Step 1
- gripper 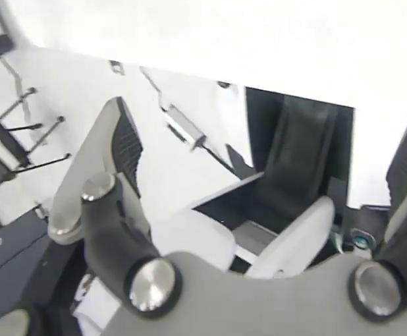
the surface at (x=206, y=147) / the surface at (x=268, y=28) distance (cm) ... 147.2
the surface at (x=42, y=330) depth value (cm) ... 8.1
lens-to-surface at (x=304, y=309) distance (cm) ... 6.1
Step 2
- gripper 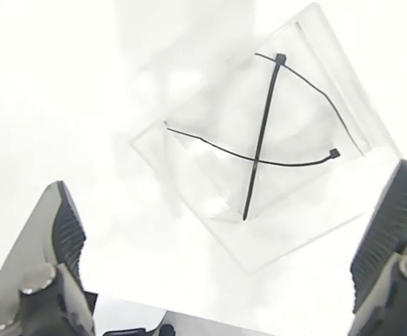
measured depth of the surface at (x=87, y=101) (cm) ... 17.8
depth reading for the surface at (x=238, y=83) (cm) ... 16.7
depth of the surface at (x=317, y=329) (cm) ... 23.8
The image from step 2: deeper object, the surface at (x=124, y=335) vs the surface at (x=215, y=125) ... surface at (x=124, y=335)
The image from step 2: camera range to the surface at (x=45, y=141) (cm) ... 19.0
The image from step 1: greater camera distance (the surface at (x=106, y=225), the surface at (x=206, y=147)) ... surface at (x=206, y=147)
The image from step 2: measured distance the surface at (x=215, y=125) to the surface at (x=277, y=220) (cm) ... 7.4
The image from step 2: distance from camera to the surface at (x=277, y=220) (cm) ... 20.0
